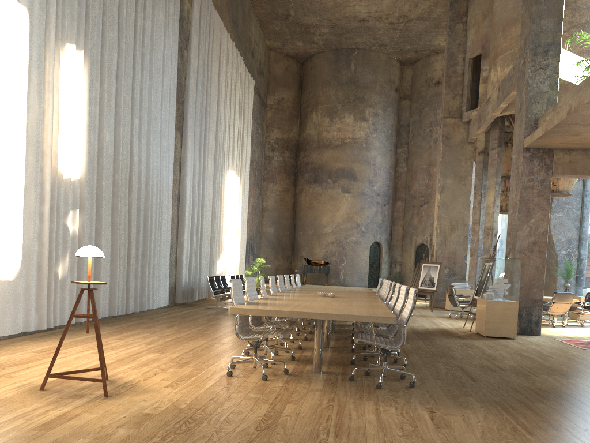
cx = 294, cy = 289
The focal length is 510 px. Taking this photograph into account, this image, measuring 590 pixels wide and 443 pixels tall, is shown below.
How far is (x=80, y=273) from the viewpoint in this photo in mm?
8398

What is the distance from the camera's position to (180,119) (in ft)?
42.8

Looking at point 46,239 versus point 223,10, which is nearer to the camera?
point 46,239

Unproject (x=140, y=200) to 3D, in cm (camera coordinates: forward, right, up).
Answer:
(1050, -321, 186)

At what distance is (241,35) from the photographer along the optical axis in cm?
1888

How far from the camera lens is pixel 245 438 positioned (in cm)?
346

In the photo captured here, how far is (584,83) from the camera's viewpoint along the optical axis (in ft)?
27.0

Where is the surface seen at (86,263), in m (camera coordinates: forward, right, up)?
(8.50, -3.51, 0.45)

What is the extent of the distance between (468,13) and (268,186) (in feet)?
37.6

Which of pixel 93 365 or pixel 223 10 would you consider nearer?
pixel 93 365

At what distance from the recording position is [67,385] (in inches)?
183

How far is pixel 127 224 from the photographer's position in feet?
32.7

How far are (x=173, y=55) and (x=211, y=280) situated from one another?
553 cm

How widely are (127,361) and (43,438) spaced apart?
8.46 feet

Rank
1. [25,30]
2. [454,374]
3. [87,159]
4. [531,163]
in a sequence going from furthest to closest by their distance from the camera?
[531,163] → [87,159] → [25,30] → [454,374]

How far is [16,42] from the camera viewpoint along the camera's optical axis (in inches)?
260

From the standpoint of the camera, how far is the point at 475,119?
16219 mm

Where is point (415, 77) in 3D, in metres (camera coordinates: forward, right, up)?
(25.07, 5.98, 10.54)

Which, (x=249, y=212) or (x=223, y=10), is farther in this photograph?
(x=249, y=212)

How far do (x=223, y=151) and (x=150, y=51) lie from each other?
6.01m

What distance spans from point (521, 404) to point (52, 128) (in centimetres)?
708

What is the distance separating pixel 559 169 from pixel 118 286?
30.0 feet

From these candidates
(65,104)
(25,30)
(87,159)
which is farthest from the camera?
(87,159)
